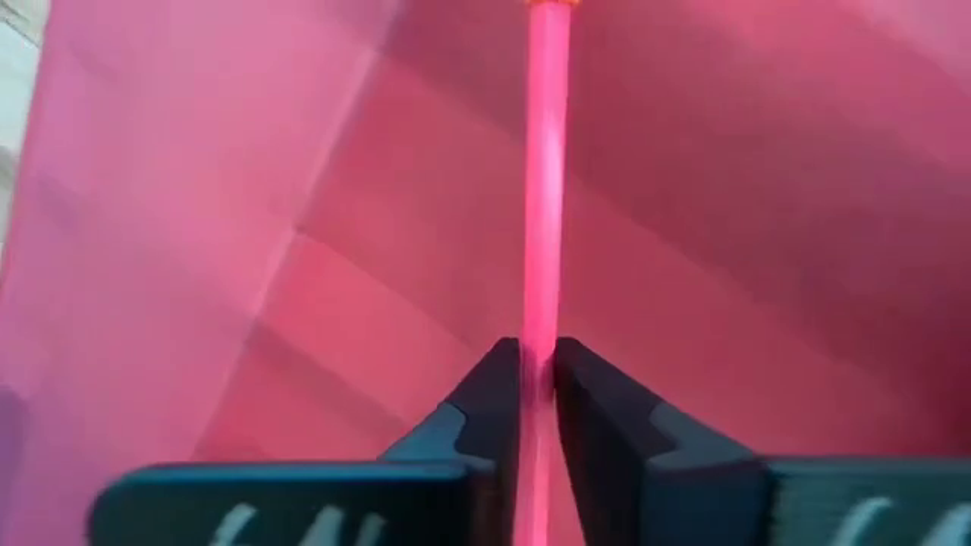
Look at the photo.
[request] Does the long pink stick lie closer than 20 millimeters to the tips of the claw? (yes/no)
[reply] yes
